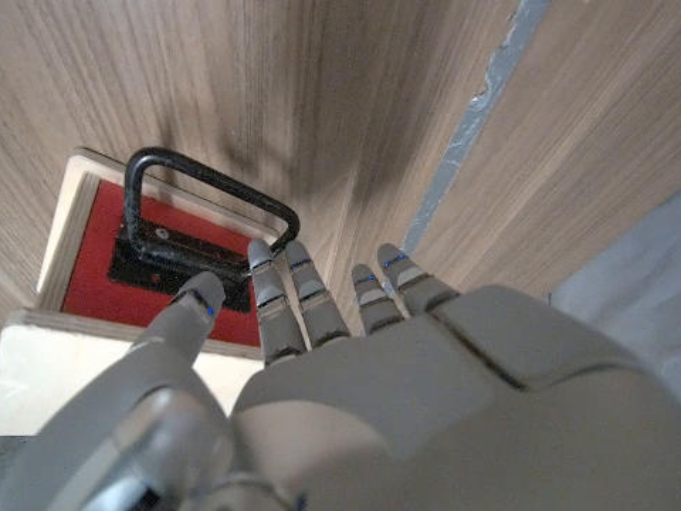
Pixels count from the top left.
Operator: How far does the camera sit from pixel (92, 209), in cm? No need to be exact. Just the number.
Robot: 16
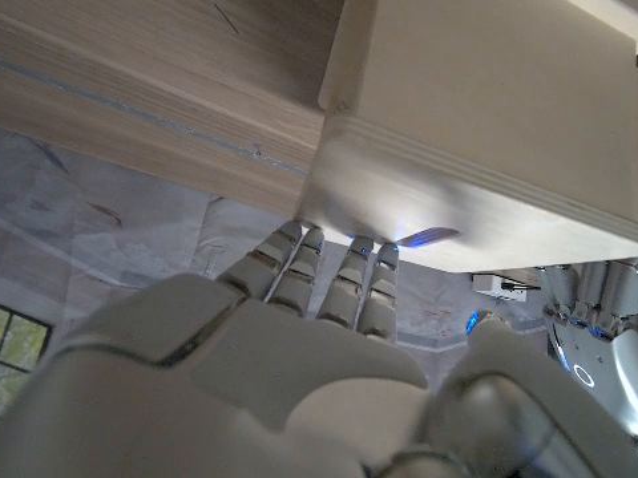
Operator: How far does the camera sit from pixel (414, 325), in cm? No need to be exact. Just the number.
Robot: 75
